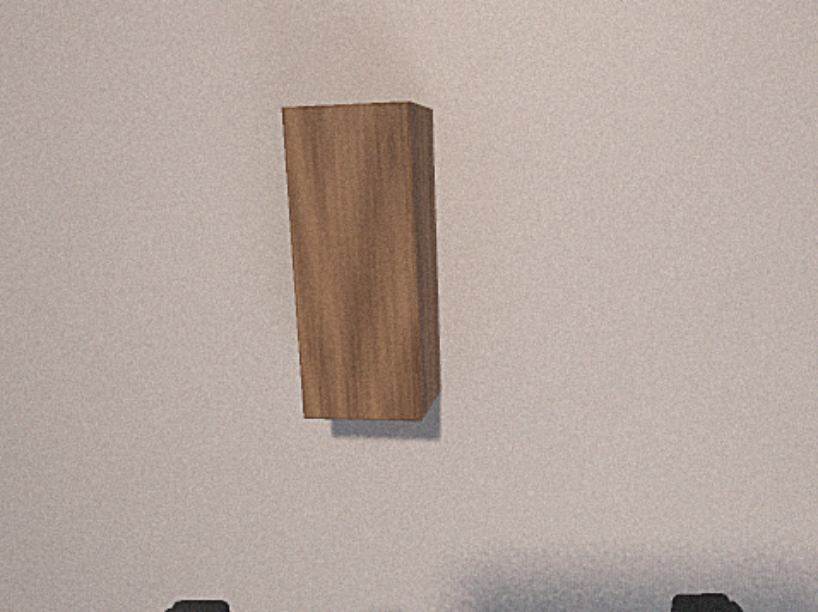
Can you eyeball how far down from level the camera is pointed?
Approximately 75°.
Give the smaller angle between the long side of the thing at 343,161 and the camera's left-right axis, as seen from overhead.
Approximately 88°.
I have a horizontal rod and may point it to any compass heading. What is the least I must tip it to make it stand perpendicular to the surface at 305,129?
Approximately 90°.
